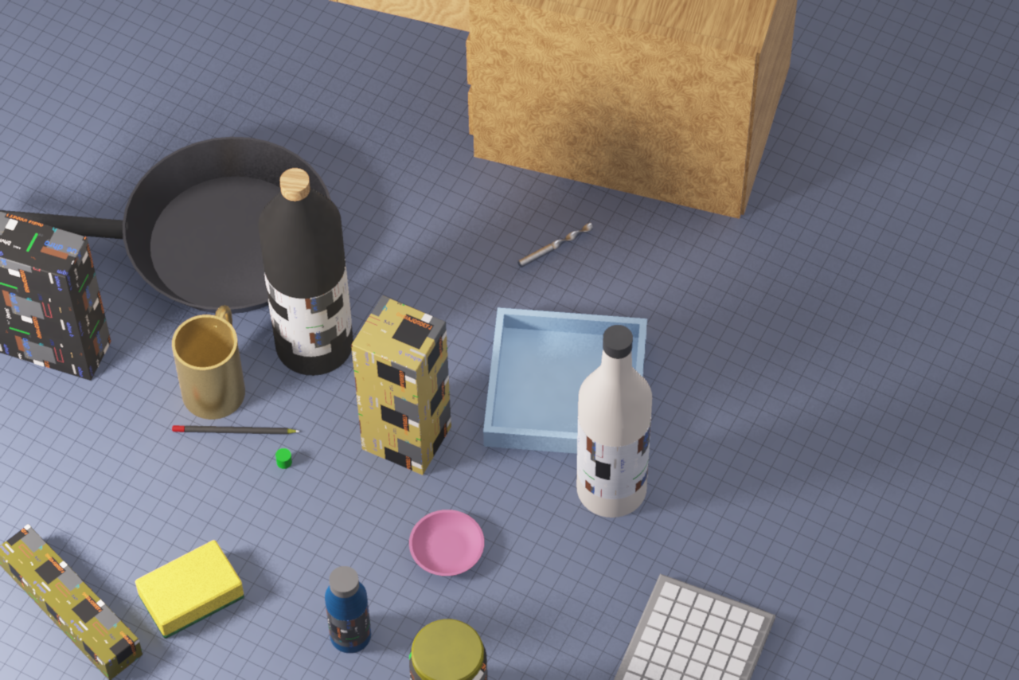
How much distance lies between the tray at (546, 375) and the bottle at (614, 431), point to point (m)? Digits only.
0.26
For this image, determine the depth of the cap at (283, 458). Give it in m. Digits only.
3.17
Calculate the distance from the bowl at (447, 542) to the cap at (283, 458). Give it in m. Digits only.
0.20
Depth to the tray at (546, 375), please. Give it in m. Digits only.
3.24
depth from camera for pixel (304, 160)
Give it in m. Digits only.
3.35
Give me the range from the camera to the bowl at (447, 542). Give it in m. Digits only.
3.13
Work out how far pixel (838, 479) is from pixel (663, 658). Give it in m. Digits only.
0.30
